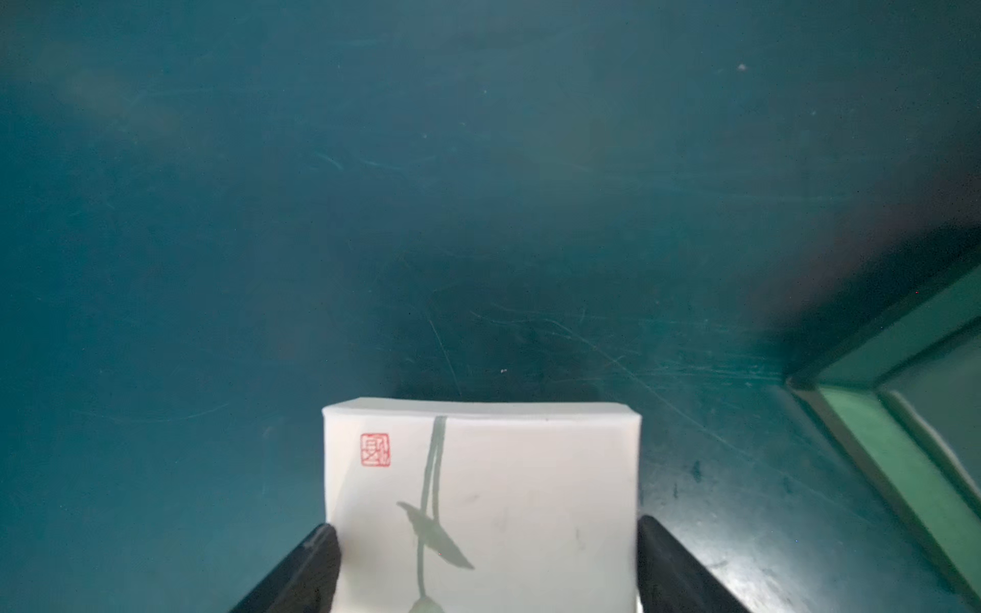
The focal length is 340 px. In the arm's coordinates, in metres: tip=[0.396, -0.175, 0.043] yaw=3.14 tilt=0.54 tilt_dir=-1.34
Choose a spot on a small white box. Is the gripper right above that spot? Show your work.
Small white box: pixel (531, 478)
Going straight down, the gripper lands at: (486, 517)
Gap right in the picture ≈ 0.013 m
Gap up in the picture ≈ 0.015 m
Picture right, in the arm's axes = (cos(yaw), sin(yaw)) = (cos(3.14), sin(3.14)) = (-1.000, 0.002)
Picture up, in the arm's axes = (-sin(yaw), cos(yaw)) = (-0.002, -1.000)
Move = gap right × picture right + gap up × picture up = 0.013 × (-1.000, 0.002) + 0.015 × (-0.002, -1.000) = (-0.013, -0.015) m
New position = tip + move = (0.396, -0.175) + (-0.013, -0.015) = (0.383, -0.190) m
Length of the move = √((-0.013)² + (-0.015)²) = 0.01985 m
Lined up (within 0.02 m)? 0.01985 < 0.02, so yes
